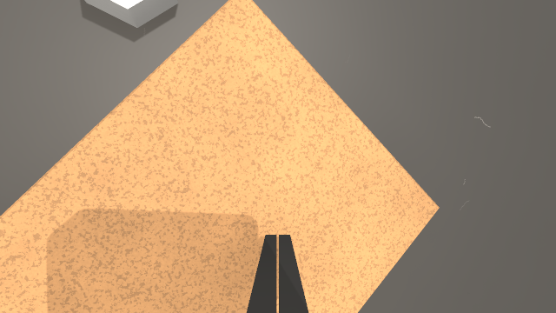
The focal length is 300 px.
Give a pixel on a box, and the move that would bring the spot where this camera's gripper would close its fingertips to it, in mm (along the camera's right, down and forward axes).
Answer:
[213, 189], offset (-26, -24, -3)

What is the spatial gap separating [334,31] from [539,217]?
0.191 m

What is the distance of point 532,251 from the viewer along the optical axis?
0.208m

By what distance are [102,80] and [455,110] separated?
0.195 meters

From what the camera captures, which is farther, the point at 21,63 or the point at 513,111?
the point at 513,111

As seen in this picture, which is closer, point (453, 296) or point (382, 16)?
point (382, 16)

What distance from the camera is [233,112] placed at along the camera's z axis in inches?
4.80

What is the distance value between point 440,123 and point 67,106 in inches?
7.79

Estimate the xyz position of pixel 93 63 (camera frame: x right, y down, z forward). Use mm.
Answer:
(-82, -41, 134)

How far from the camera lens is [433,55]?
0.180 metres

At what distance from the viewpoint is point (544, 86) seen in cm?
20.4

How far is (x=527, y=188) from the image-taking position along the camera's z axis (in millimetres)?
204

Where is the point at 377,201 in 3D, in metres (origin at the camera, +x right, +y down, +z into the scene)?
(0.046, 0.021, 0.141)

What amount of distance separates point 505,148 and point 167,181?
0.208m

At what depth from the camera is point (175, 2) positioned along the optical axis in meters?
0.139

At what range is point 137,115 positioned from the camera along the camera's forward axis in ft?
0.370

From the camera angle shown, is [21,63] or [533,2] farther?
[533,2]

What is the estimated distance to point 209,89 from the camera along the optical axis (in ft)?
0.391
